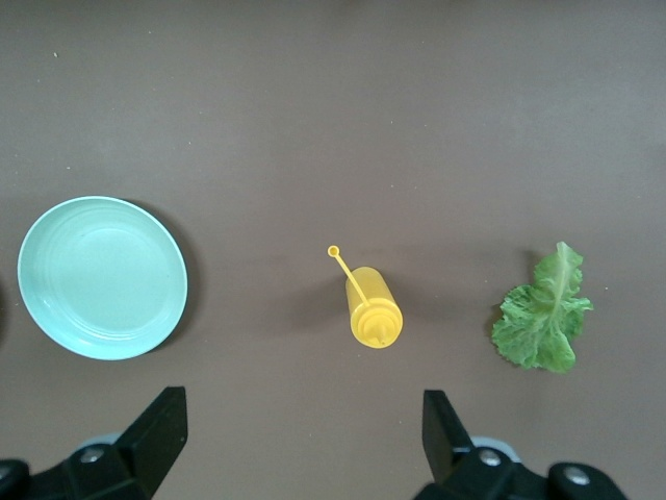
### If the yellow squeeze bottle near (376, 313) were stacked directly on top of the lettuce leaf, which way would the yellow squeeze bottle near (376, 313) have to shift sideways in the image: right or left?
right

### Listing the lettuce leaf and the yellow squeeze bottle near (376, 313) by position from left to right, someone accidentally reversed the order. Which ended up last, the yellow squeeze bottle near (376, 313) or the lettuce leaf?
the yellow squeeze bottle

